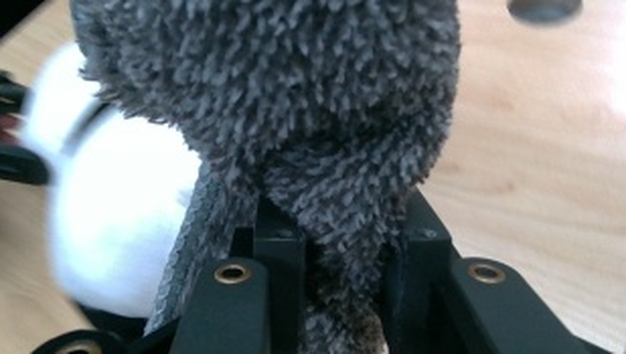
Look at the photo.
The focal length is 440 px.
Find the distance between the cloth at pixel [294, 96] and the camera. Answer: 7.2 centimetres
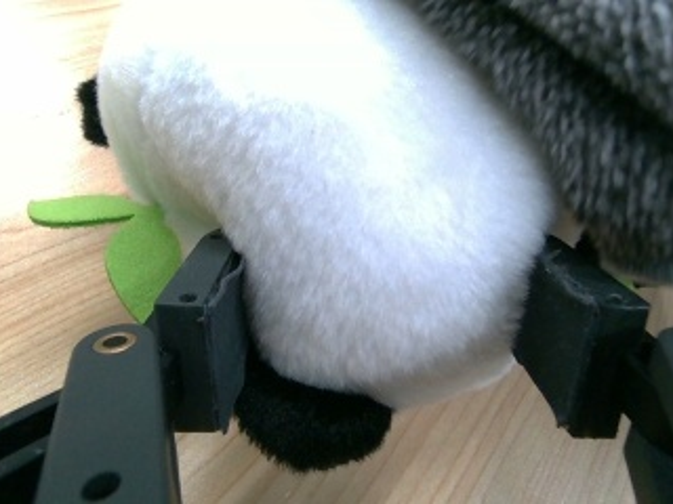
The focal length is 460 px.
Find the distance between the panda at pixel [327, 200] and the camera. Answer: 9.5 centimetres
